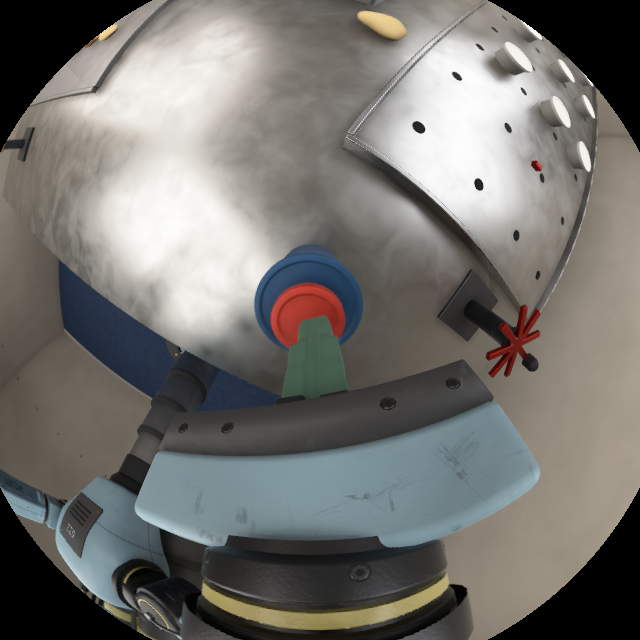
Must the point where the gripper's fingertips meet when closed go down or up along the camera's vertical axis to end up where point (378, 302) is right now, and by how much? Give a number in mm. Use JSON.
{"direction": "up", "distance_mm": 33}

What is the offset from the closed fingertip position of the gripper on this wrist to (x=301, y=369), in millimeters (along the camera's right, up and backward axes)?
(-6, -16, 53)

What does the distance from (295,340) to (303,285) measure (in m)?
0.045

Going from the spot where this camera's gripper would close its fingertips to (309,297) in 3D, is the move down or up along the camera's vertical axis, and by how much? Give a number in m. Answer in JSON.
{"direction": "up", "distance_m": 0.023}

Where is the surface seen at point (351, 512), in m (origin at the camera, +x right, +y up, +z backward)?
(0.006, -0.038, -0.031)

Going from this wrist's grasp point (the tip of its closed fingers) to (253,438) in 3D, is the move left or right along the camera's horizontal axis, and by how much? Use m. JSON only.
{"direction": "left", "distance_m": 0.017}

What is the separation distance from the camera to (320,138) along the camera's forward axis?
20.9cm

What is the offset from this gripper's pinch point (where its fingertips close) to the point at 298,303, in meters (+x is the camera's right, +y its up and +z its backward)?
(-0.013, 0.019, -0.005)

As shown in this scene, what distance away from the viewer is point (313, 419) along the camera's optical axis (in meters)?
0.057

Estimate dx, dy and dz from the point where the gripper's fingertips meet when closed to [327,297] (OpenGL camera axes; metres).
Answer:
(0.008, 0.023, -0.001)

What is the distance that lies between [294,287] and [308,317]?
0.082 ft

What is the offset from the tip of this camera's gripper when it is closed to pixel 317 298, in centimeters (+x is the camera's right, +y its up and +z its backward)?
(0.0, 2.2, -0.3)

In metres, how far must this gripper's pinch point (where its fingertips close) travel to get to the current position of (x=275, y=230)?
0.175

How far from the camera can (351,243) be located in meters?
0.274

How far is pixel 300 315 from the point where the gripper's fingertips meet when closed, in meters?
0.018

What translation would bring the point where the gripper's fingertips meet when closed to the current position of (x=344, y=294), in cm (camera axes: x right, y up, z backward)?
(2.3, 2.8, -2.8)

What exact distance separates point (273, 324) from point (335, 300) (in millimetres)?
50

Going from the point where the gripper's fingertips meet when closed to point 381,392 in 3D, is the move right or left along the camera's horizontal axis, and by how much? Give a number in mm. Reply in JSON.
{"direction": "right", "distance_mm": 20}

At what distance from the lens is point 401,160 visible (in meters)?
0.209

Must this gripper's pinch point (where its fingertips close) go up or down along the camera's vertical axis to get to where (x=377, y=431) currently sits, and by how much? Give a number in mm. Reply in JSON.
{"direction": "down", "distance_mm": 21}
